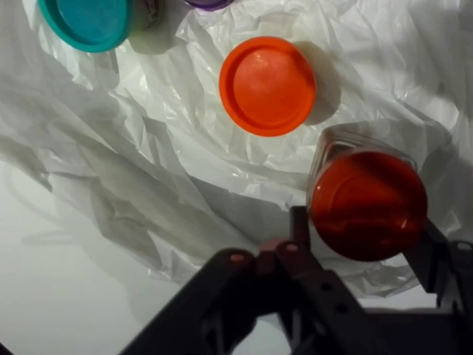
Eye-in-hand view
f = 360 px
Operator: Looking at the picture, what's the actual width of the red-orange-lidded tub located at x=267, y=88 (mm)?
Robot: Around 51 mm
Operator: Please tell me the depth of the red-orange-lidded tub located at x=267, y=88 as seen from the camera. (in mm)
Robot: Around 192 mm
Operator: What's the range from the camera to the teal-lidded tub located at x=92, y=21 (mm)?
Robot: Around 193 mm
